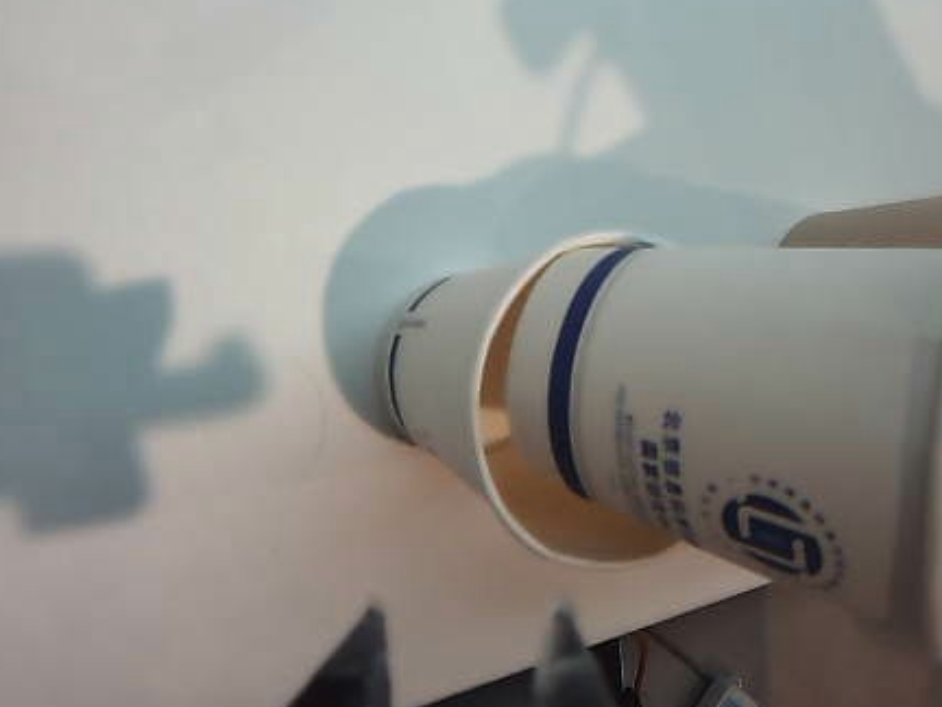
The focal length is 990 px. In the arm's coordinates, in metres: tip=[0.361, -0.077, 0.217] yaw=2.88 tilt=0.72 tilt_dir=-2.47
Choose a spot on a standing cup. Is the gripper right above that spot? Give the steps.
Standing cup: pixel (445, 382)
Spot straight below the gripper: (195, 425)
Gap right in the image ~ 0.044 m
Gap up in the image ~ 0.015 m
Image right, in the arm's axes = (cos(yaw), sin(yaw)) = (cos(2.88), sin(2.88)) = (-0.966, 0.259)
Image up, in the arm's axes = (-sin(yaw), cos(yaw)) = (-0.259, -0.966)
Move = gap right * image right + gap up * image up = 0.044 * (-0.966, 0.259) + 0.015 * (-0.259, -0.966) = (-0.046, -0.003) m
Target = tip + move = (0.361, -0.077) + (-0.046, -0.003) = (0.315, -0.080) m
Length of the move = sqrt((-0.046)**2 + (-0.003)**2) = 0.046 m
Lined up (within 0.02 m)? 0.046 >= 0.02, so no
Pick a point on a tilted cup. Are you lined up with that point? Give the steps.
Tilted cup: pixel (764, 437)
Spot straight below the gripper: (195, 425)
Gap right in the image ~ 0.065 m
Gap up in the image ~ 0.013 m
Image right, in the arm's axes = (cos(yaw), sin(yaw)) = (cos(2.88), sin(2.88)) = (-0.966, 0.259)
Image up, in the arm's axes = (-sin(yaw), cos(yaw)) = (-0.259, -0.966)
Move = gap right * image right + gap up * image up = 0.065 * (-0.966, 0.259) + 0.013 * (-0.259, -0.966) = (-0.066, 0.004) m
Target = tip + move = (0.361, -0.077) + (-0.066, 0.004) = (0.295, -0.073) m
Length of the move = sqrt((-0.066)**2 + 0.004**2) = 0.066 m
Lined up (within 0.02 m)? 0.066 >= 0.02, so no
